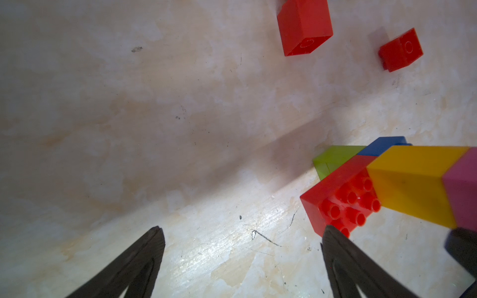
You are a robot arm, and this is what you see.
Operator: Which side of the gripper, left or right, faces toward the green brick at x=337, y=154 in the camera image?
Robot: right
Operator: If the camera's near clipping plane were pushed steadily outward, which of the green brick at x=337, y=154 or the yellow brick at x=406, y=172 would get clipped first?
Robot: the yellow brick
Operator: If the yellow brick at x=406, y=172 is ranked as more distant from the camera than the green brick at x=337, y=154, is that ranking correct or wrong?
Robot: wrong
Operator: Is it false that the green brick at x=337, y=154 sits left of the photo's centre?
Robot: yes
